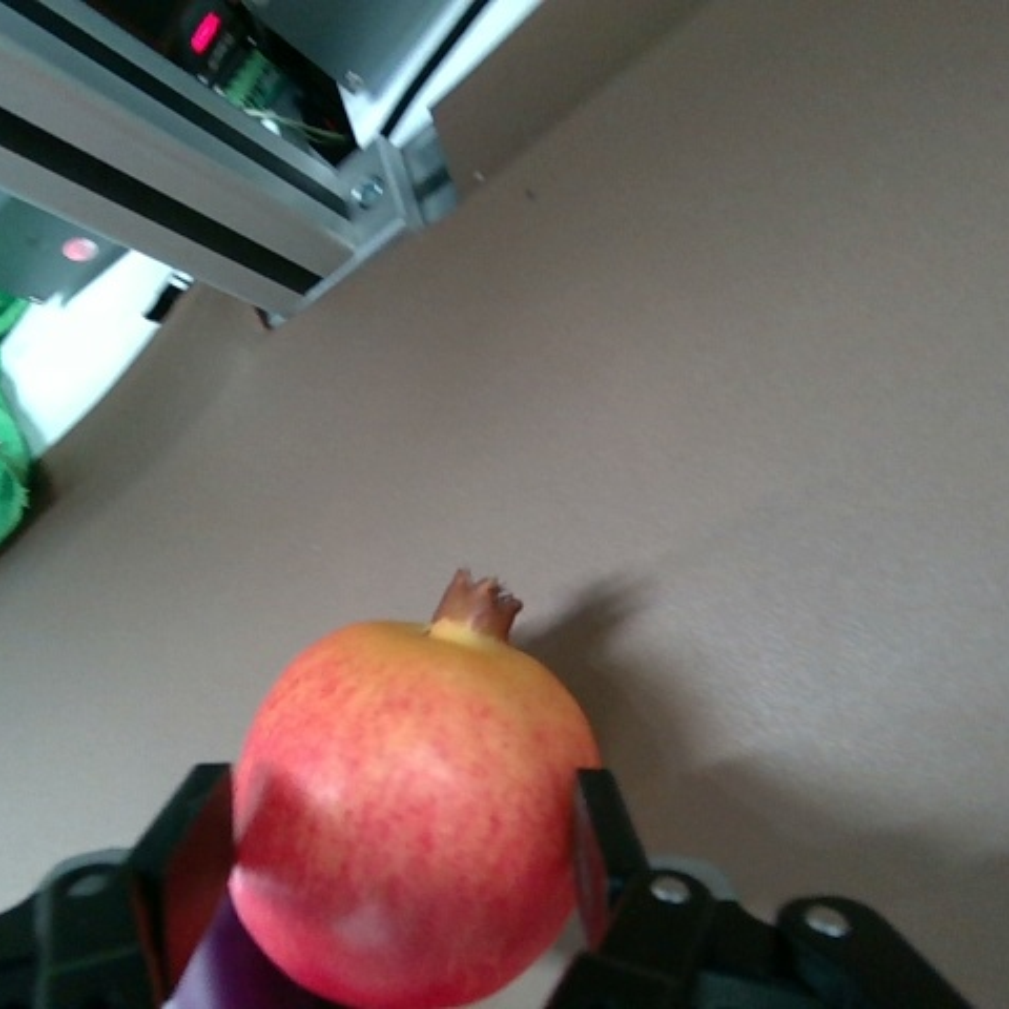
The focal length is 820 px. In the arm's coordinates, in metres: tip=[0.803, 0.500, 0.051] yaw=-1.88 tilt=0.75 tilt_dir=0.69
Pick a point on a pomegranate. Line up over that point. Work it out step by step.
Pomegranate: at (402, 881)
Where the gripper would land: (408, 803)
Gap right in the picture: about 0.026 m
Gap up in the picture: about -0.007 m
Picture right, in the arm's axes = (cos(yaw), sin(yaw)) = (cos(-1.88), sin(-1.88)) = (-0.304, -0.953)
Picture up, in the arm's axes = (-sin(yaw), cos(yaw)) = (0.953, -0.304)
Move = gap right * picture right + gap up * picture up = 0.026 * (-0.304, -0.953) + (-0.007) * (0.953, -0.304) = (-0.015, -0.023) m
New position = tip + move = (0.803, 0.500) + (-0.015, -0.023) = (0.788, 0.477) m
Length of the move = sqrt((-0.015)^2 + (-0.023)^2) = 0.027 m
Already lined up (within 0.02 m)? 0.027 >= 0.02, so no
